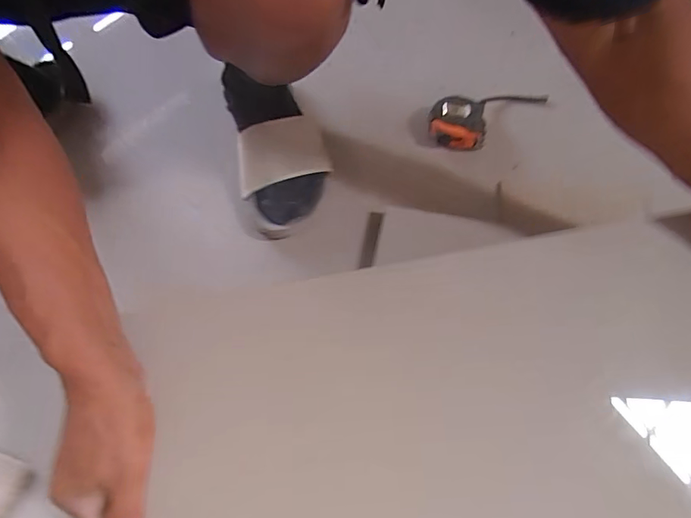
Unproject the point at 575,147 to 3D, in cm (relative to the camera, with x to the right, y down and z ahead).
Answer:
(29.2, -14.2, 55.4)

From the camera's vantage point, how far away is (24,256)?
0.281 meters

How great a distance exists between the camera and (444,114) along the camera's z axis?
0.565 m

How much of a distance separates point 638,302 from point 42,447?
1.983 feet

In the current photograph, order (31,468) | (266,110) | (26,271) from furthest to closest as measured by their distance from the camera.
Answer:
(266,110) → (31,468) → (26,271)

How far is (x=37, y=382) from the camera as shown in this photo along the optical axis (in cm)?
48.8

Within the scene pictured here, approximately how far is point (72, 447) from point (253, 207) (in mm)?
325

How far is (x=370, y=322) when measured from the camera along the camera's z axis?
504mm

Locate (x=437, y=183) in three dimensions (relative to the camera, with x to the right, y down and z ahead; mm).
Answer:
(130, -106, 624)

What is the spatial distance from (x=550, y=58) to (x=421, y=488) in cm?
58.0

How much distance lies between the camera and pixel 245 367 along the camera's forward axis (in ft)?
1.736

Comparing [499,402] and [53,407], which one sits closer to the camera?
[499,402]

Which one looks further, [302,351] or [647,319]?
[302,351]

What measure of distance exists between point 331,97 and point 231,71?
202 millimetres

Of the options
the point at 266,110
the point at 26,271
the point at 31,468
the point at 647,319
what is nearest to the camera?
the point at 26,271

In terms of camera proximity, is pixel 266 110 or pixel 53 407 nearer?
pixel 53 407

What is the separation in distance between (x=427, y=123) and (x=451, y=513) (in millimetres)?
448

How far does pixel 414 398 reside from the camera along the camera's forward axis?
45.5 cm

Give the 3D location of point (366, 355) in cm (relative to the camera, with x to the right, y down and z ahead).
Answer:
(2.4, 10.7, 49.6)

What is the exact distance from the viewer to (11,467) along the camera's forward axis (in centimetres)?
45.0

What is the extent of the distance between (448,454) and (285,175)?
34.8 centimetres

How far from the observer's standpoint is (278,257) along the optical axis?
23.24 inches

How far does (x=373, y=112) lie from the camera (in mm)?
703
